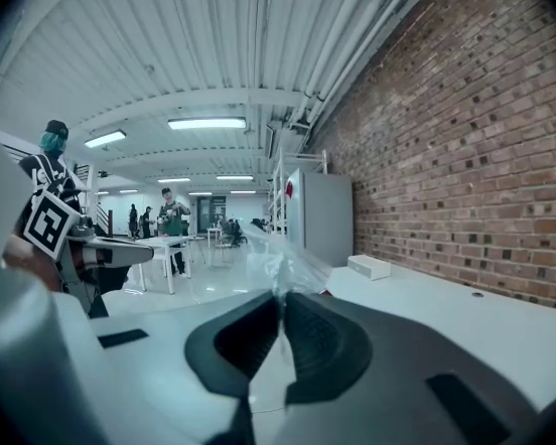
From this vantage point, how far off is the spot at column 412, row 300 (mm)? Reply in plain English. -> The spot at column 412, row 300 sits 464 mm from the camera.
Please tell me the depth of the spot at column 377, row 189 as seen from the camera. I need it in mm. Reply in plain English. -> As far as I can tell, the spot at column 377, row 189 is 1091 mm from the camera.
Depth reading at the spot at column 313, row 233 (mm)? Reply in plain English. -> The spot at column 313, row 233 has a depth from the camera of 1280 mm.
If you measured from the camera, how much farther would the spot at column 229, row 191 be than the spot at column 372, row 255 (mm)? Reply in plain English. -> The distance from the camera to the spot at column 229, row 191 exceeds that to the spot at column 372, row 255 by 3258 mm.
